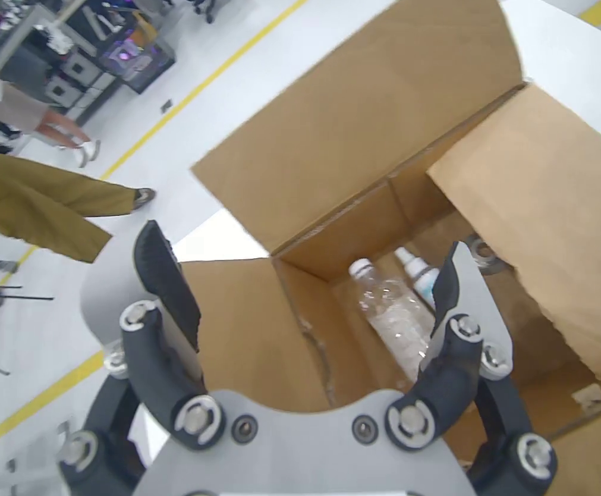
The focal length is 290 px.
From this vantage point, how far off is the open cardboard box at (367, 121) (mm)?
255mm
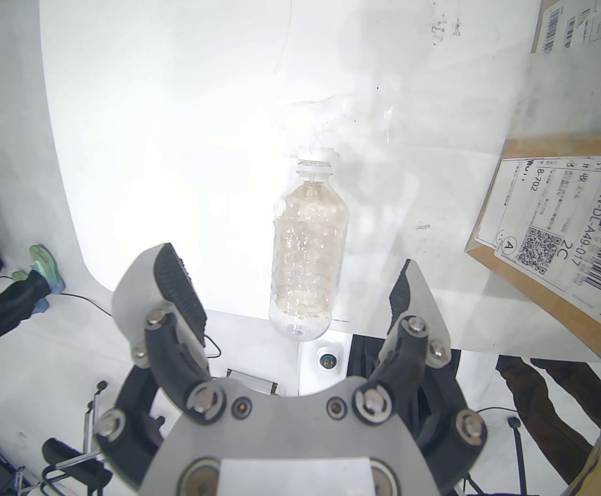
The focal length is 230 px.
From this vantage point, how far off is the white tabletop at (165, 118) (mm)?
223mm
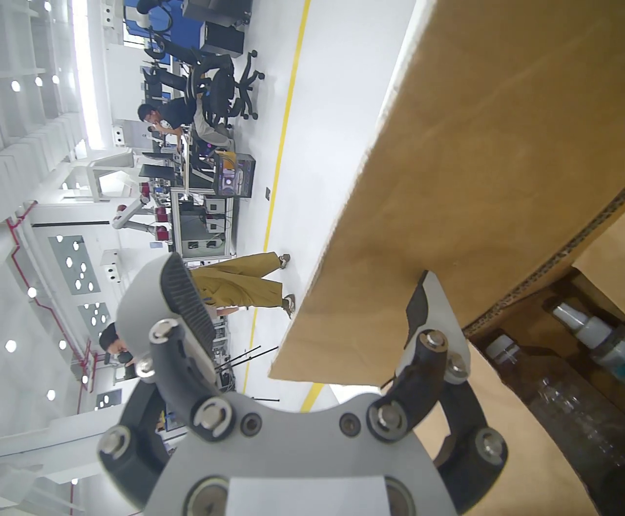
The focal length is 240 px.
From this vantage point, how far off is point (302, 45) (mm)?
1675mm
